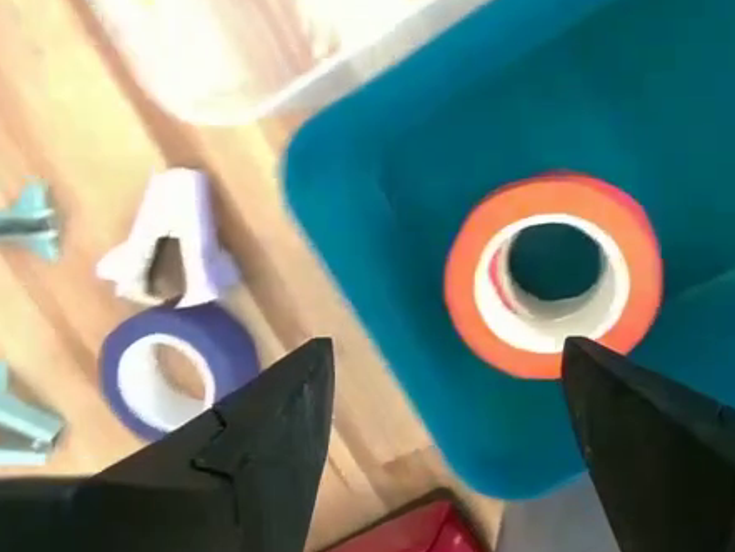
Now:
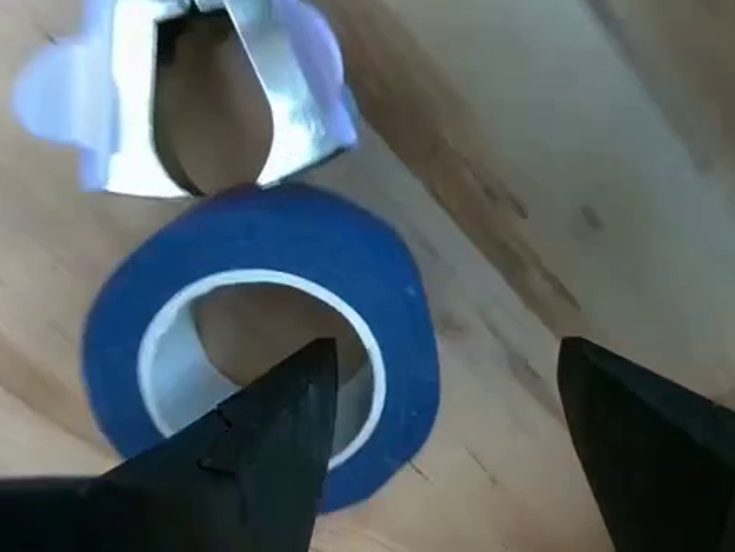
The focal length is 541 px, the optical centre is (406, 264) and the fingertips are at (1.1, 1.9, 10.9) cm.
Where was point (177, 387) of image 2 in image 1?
[133, 377]
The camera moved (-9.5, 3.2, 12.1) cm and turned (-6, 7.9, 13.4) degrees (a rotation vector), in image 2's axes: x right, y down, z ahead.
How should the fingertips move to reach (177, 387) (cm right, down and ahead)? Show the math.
Match in image 1: (133, 377)
Lens distortion: small
Corrected for the turn = (133, 377) rotated by (6, -7.9, -13.4) degrees = (71, 398)
Disparity in x = 71 - 177 = -106 px
Pixels from centre = 71 - 406 = -335 px
Depth = (focal length · move right - pixels from centre · move ahead) / disparity = (541 · (-9.5) - (-335) · 12.1) / (-106) = (-5139.5 - (-4053.5)) / (-106) = -1086 / (-106) = 10.2 cm
Right of the camera = (x - centre x) · depth / focal length = (177 - 406) · 10.2 / 541 = -4.3 cm
Down from the camera = (y - centre y) · depth / focal length = (387 - 264) · 10.2 / 541 = 2.3 cm
Offset = (right, down, depth) - fingertips = (-4.3, 2.3, 10.2) - (1.1, 1.9, 10.9) = (-5.4, 0.4, -0.7) cm
Would the fingertips close on that exact spot? no
